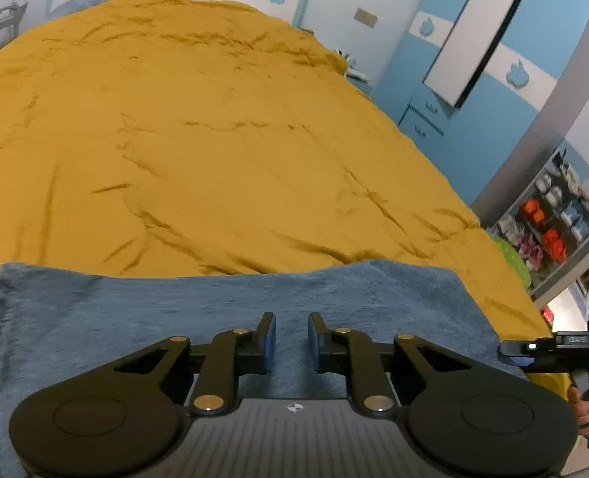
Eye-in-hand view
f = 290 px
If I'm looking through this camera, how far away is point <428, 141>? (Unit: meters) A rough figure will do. Roughly 1.53 m.
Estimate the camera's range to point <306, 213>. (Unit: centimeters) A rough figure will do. I'd estimate 36 cm.
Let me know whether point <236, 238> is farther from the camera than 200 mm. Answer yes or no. Yes
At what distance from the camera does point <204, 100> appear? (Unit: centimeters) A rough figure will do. Close to 51 cm.
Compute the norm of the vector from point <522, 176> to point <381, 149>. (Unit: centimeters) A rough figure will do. About 121 cm, straight-line.
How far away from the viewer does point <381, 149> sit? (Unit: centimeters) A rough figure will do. It's 58 cm away.
